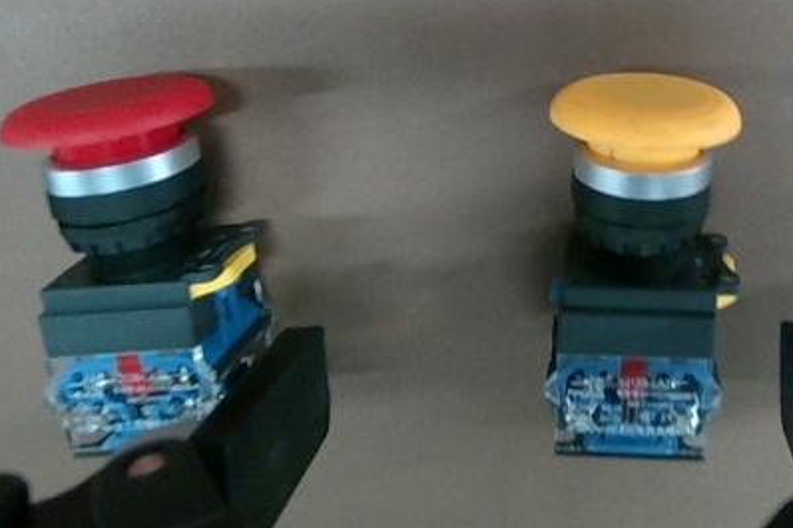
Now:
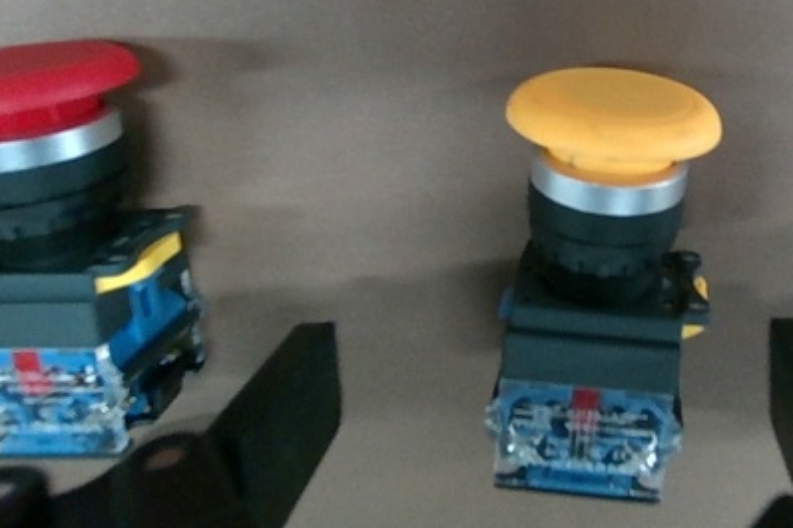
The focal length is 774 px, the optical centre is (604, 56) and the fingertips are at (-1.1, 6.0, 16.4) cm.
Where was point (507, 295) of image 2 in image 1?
[556, 281]
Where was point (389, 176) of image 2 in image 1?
[441, 180]
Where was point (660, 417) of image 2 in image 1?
[701, 380]
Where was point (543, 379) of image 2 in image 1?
[595, 352]
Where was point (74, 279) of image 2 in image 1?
[170, 287]
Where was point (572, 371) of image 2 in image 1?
[620, 343]
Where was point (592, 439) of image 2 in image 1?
[642, 404]
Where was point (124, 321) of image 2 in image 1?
[213, 325]
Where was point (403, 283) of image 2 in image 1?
[461, 275]
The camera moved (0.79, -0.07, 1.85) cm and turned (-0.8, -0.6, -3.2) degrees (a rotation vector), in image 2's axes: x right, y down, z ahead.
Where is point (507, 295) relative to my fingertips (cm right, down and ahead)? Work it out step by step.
Match in image 1: (556, 281)
Lens distortion: small
Without the rotation = (556, 281) rotated by (0.8, 0.6, 3.2) degrees = (552, 266)
Disparity in x = 552 − 507 = 45 px
Pixels from centre = 552 − 604 = -52 px
Depth = (focal length × move right − pixels from centre × move ahead) / disparity = (774 × 0.79 − (-52) × 1.85) / 45 = (611.46 − (-96.2)) / 45 = 707.66 / 45 = 15.7 cm
Right of the camera = (x − centre x) × depth / focal length = (507 − 604) × 15.7 / 774 = -2.0 cm
Down from the camera = (y − centre y) × depth / focal length = (295 − 56) × 15.7 / 774 = 4.8 cm
From the fingertips = (right, down, depth) − fingertips = (-2.0, 4.8, 15.7) − (-1.1, 6.0, 16.4) = (-0.9, -1.2, -0.7) cm
Between the fingers? maybe
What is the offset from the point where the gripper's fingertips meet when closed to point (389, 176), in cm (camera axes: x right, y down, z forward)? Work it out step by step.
Match in image 1: (441, 180)
Lens distortion: small
Without the rotation = (441, 180) rotated by (0.8, 0.6, 3.2) degrees = (443, 160)
Disparity in x = 443 − 389 = 54 px
Pixels from centre = 443 − 604 = -161 px
Depth = (focal length × move right − pixels from centre × move ahead) / disparity = (774 × 0.79 − (-161) × 1.85) / 54 = (611.46 − (-297.85)) / 54 = 909.31 / 54 = 16.8 cm
Right of the camera = (x − centre x) × depth / focal length = (389 − 604) × 16.8 / 774 = -4.7 cm
Down from the camera = (y − centre y) × depth / focal length = (176 − 56) × 16.8 / 774 = 2.6 cm
From the fingertips = (right, down, depth) − fingertips = (-4.7, 2.6, 16.8) − (-1.1, 6.0, 16.4) = (-3.6, -3.4, 0.4) cm
Between the fingers? no
